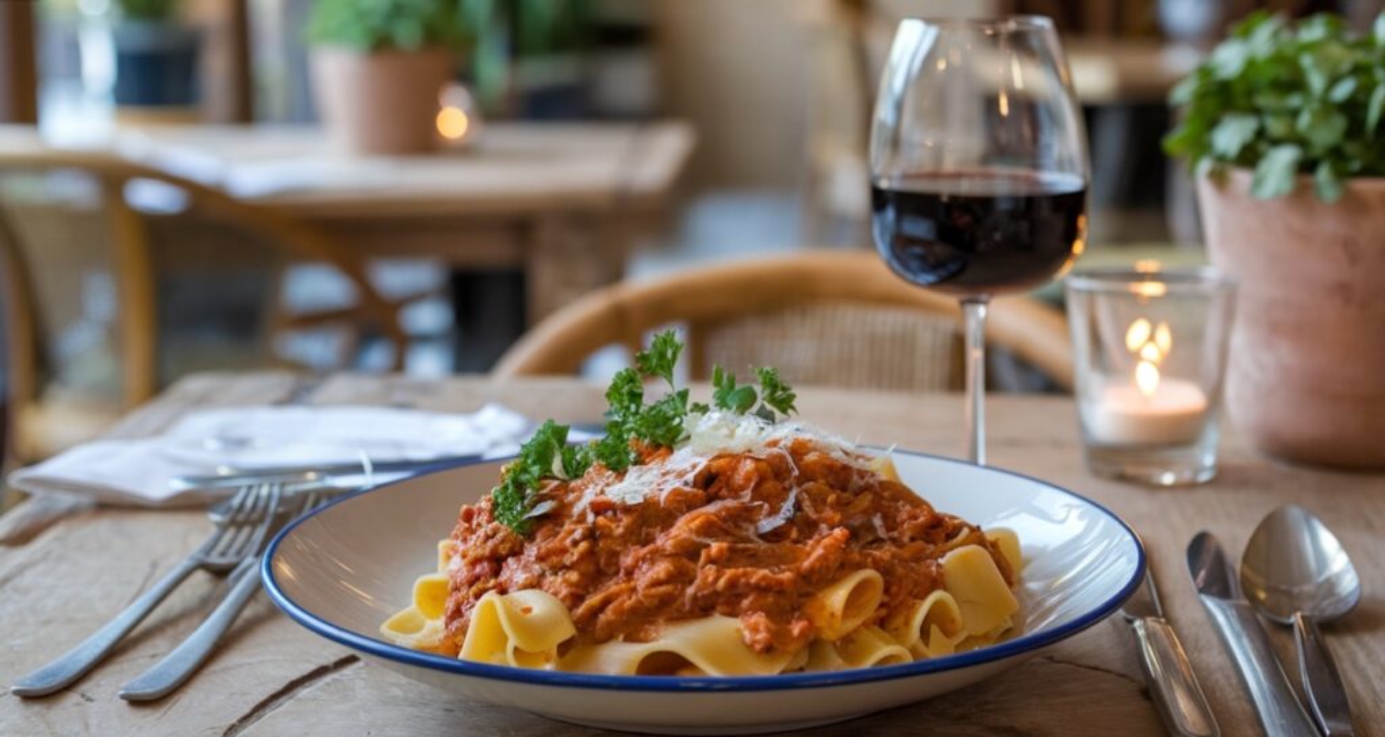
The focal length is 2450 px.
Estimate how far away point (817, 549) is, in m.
0.720
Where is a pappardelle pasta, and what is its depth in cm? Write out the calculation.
Location: (713, 561)
Endpoints: (414, 583), (1019, 551)
Size in the image = √((1019 − 414)² + (583 − 551)²) = 606 px
Real size ≈ 18.1 cm
Distance from the camera = focal length × real size / size in the image = 2450 × 18.1 / 606 = 73.2 cm
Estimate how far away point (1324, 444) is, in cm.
100.1
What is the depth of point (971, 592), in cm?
74.1
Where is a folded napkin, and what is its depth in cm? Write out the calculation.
Location: (267, 446)
Endpoints: (8, 479), (528, 421)
Size in the image = √((528 − 8)² + (479 − 421)²) = 523 px
Real size ≈ 21.4 cm
Distance from the camera = focal length × real size / size in the image = 2450 × 21.4 / 523 = 100.2 cm
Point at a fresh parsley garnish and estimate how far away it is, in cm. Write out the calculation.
Location: (629, 428)
Endpoints: (491, 494), (772, 369)
Size in the image = √((772 − 491)² + (494 − 369)²) = 308 px
Real size ≈ 9.7 cm
Distance from the camera = focal length × real size / size in the image = 2450 × 9.7 / 308 = 77.2 cm
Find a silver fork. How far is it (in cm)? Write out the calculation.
Location: (204, 559)
Endpoints: (15, 694), (279, 492)
Size in the image = √((279 − 15)² + (694 − 492)²) = 332 px
Real size ≈ 11.5 cm
Distance from the camera = focal length × real size / size in the image = 2450 × 11.5 / 332 = 84.9 cm
